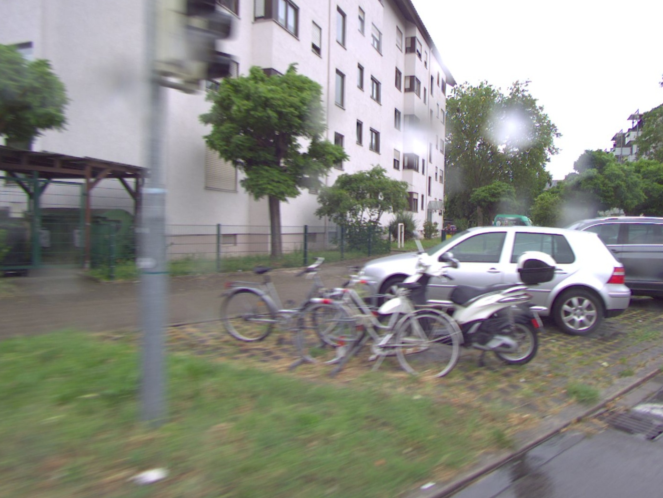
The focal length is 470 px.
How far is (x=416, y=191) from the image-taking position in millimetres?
35211

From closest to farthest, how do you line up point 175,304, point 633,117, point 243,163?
point 175,304
point 243,163
point 633,117

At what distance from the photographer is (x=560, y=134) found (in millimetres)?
61105

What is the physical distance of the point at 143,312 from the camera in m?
6.81

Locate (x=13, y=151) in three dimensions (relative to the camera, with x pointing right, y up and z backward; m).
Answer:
(-10.02, 2.99, -15.53)

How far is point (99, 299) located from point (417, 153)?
30.0 meters

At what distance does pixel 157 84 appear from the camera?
310 cm

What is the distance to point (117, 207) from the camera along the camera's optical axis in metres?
13.9

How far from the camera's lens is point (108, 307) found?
7.10 m

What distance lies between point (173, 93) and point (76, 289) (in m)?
6.83

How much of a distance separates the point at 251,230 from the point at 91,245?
6.40 metres

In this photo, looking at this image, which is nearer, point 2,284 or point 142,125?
point 2,284

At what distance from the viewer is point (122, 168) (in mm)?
11662

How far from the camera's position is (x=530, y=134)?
6140cm

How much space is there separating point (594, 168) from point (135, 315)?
72.3 ft

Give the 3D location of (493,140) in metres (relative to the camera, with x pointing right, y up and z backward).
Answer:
(19.78, 12.68, -56.05)

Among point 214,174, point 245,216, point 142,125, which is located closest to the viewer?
point 142,125

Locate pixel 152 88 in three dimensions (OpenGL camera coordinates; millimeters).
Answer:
(-1154, 1002, -3111)

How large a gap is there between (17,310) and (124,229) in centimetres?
551

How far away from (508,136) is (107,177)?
2020 inches

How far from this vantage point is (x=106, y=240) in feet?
38.0

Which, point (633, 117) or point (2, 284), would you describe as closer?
point (2, 284)
